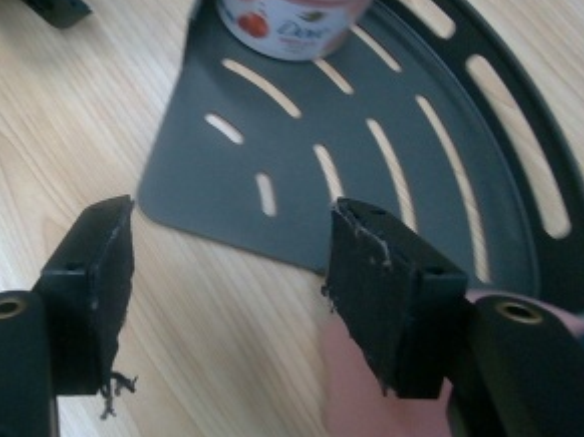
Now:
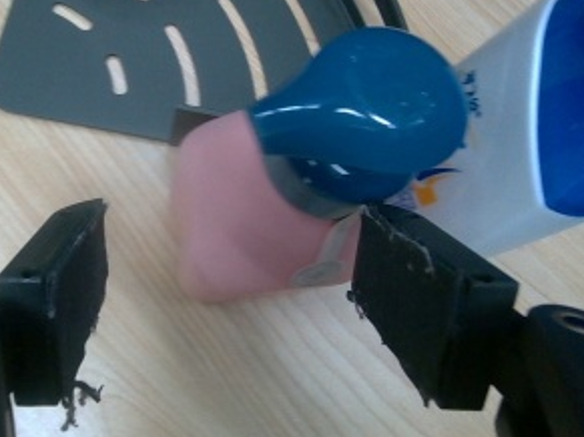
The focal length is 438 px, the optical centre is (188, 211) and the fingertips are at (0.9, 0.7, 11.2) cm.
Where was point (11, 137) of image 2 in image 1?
[158, 249]
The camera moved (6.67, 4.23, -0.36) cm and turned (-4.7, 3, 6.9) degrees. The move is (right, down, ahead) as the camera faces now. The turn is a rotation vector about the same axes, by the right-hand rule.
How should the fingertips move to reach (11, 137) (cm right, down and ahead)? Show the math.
Same point in image 1: (158, 249)
Lens distortion: small
Without the rotation = (158, 249) rotated by (4.7, -3, -6.9) degrees = (138, 218)
Shift in x = 138 − 11 = 127 px
Pixels from centre = 138 − 188 = -50 px
Depth = (focal length × move right − pixels from centre × move ahead) / shift = (438 × 6.67 − (-50) × (-0.36)) / 127 = (2921.46 − 18) / 127 = 2903.46 / 127 = 22.9 cm
Right of the camera = (x − centre x) × depth / focal length = (11 − 188) × 22.9 / 438 = -9.3 cm
Down from the camera = (y − centre y) × depth / focal length = (137 − 211) × 22.9 / 438 = -3.9 cm
From the fingertips = (right, down, depth) − fingertips = (-9.3, -3.9, 22.9) − (0.9, 0.7, 11.2) = (-10.2, -4.6, 11.7) cm
Is that point where the fingertips would close? no
